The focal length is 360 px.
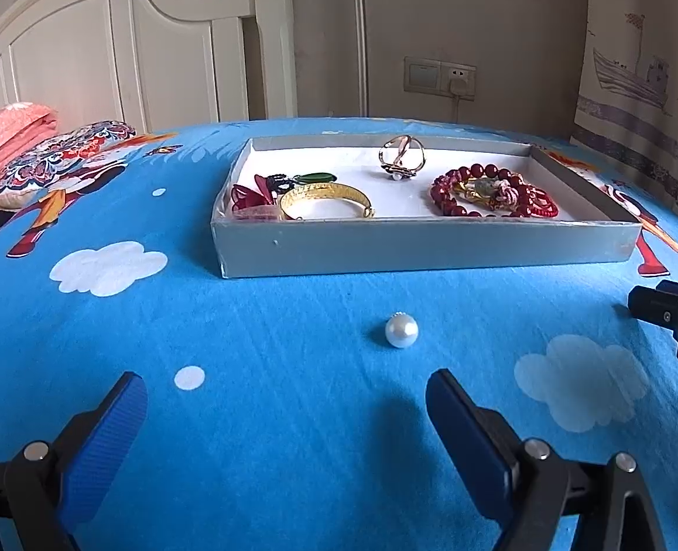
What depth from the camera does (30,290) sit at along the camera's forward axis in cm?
17.0

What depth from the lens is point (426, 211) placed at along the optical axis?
0.253 m

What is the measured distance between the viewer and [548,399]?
0.413ft

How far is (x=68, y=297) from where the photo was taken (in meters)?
0.168

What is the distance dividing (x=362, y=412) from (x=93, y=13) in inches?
47.36

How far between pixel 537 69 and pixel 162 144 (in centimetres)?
86.1

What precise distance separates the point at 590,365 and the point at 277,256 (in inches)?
6.55

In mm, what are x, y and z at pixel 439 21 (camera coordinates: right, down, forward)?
(264, -594, 681)

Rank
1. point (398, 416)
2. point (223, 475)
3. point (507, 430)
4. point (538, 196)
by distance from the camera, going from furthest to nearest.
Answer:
point (538, 196) → point (398, 416) → point (223, 475) → point (507, 430)

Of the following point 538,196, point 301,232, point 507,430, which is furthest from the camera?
point 538,196

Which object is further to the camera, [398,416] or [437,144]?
[437,144]

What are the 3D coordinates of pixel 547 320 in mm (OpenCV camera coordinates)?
(109, 23, 164)

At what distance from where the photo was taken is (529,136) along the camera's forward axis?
54.3 cm

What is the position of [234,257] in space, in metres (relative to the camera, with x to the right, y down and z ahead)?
(-0.053, -0.009, 0.177)

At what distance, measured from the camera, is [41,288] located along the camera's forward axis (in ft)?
0.563

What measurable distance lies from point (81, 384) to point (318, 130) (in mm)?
413

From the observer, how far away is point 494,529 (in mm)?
85

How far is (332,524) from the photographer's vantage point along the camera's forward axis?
3.51 inches

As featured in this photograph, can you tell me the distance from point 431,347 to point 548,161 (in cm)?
27.6

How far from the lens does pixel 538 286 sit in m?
0.188

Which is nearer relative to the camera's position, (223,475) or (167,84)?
(223,475)

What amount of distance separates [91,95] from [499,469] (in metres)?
1.238
